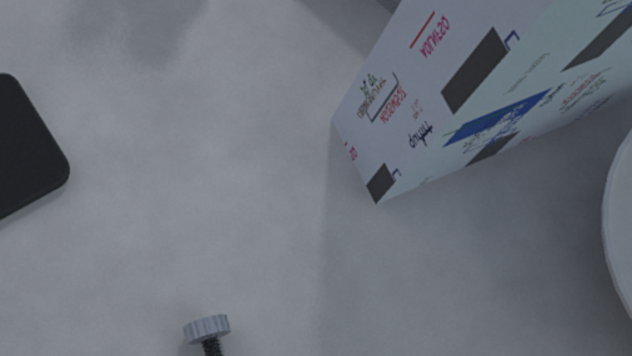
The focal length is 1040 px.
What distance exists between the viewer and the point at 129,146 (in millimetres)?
583

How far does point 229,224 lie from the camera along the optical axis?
0.581m

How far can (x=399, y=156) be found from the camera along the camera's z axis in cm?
55.1

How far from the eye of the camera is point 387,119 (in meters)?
0.546

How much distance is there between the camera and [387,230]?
0.600 m
